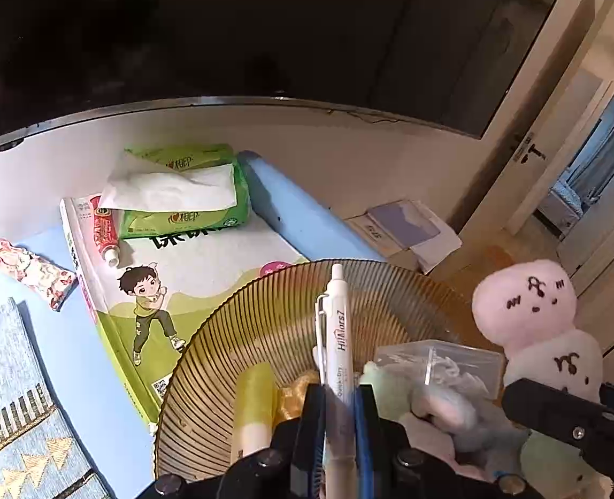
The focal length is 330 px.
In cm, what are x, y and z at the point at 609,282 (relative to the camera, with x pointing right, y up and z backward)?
(185.2, -9.6, -138.6)

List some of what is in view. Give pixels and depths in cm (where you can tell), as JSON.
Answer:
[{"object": "large dark screen", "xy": [240, 21]}, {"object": "clear plastic box", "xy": [438, 363]}, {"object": "red tube", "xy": [105, 230], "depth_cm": 28.4}, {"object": "blue table", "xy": [80, 347], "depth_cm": 21.9}, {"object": "ribbed amber glass bowl", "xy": [251, 315]}, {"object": "soft grey-blue toy", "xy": [460, 412], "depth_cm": 12.0}]

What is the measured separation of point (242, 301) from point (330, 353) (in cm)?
7.0

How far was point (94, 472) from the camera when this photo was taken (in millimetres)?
152

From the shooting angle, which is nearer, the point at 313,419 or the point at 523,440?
the point at 313,419

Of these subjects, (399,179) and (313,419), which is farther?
(399,179)

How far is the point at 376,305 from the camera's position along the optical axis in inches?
10.15

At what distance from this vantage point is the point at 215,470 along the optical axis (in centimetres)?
11.6

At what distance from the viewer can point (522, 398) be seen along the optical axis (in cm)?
10.2

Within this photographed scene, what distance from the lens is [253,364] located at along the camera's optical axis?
168 millimetres

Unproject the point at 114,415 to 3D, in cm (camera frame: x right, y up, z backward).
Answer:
(-14.6, -11.3, -19.0)

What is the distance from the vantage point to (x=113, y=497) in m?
0.145

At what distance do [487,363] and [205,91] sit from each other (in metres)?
0.280

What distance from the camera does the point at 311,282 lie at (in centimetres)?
20.8

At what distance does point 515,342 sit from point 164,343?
0.230 meters

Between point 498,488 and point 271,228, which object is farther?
point 271,228

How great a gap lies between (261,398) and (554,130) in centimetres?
162.4

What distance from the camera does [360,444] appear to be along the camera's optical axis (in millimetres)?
79
